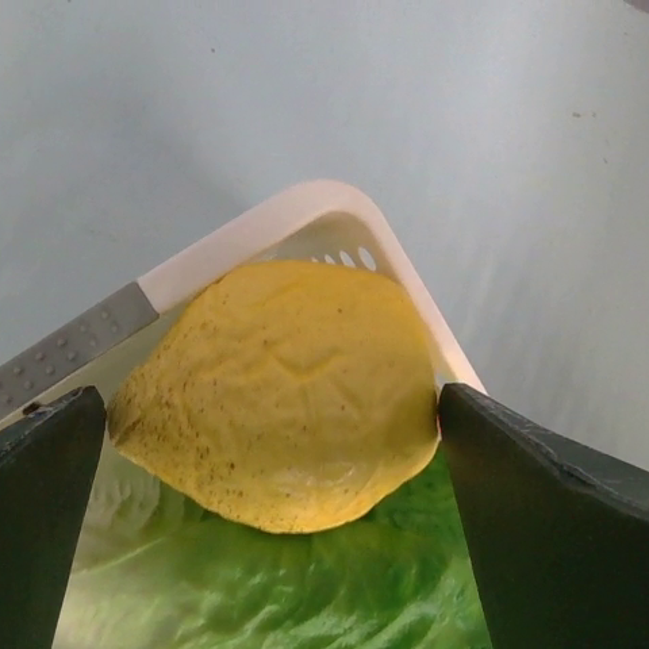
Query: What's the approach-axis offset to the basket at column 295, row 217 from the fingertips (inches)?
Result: 1.5 inches from the fingertips.
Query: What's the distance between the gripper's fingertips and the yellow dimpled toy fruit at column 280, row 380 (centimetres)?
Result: Around 2.2 centimetres, I'd say.
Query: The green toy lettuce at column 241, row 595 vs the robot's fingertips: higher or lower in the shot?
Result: The green toy lettuce at column 241, row 595 is lower in the shot.
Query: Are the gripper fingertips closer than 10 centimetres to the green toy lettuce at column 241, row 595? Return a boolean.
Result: true
